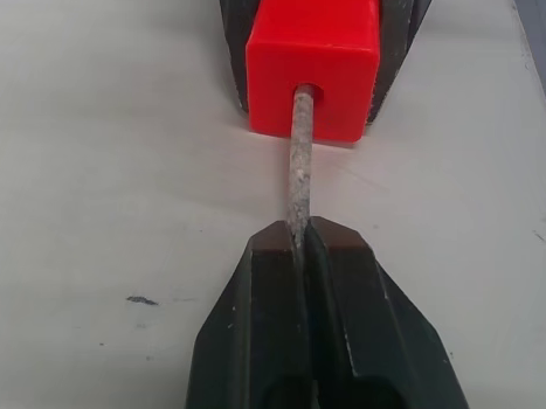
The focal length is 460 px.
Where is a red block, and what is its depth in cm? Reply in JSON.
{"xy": [317, 26], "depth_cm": 10.4}
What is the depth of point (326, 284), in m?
0.07
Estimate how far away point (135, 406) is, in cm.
8.5
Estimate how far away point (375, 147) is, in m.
0.12
